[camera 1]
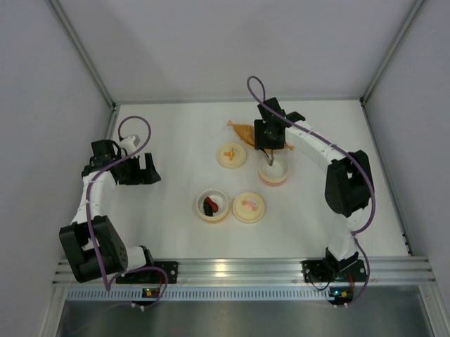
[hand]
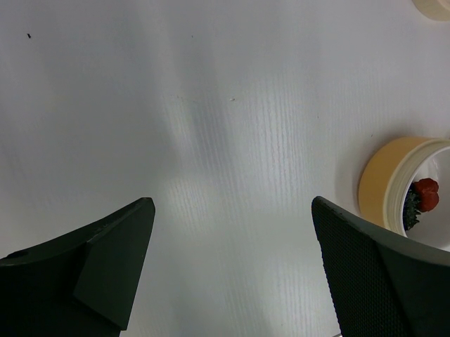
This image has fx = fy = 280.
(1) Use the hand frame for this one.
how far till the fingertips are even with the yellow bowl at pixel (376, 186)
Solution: 7.9 cm
